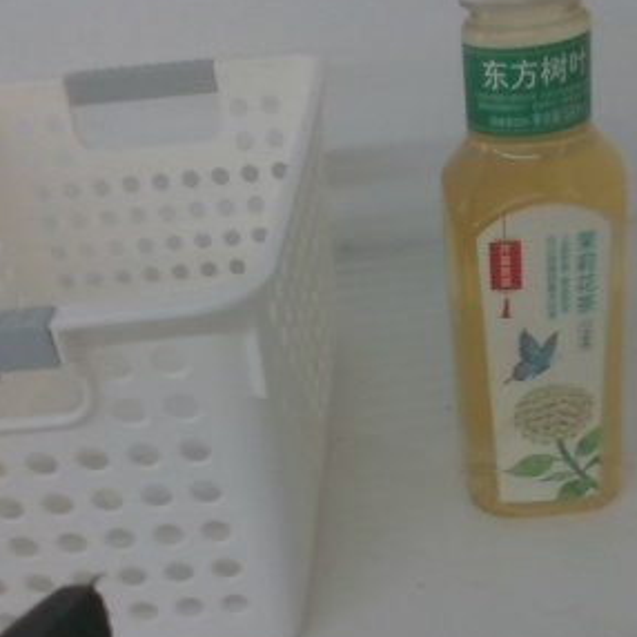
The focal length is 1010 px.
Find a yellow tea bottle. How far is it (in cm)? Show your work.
Pixel: (535, 177)
Opposite edges: (449, 256), (624, 243)
Size in the image = sqrt((624 - 449)^2 + (256 - 243)^2) = 175 px
Real size ≈ 5.7 cm
Distance from the camera = focal length * real size / size in the image = 1010 * 5.7 / 175 = 32.9 cm
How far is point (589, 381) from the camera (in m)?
0.35
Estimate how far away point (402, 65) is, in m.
0.57
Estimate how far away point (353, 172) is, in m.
0.61
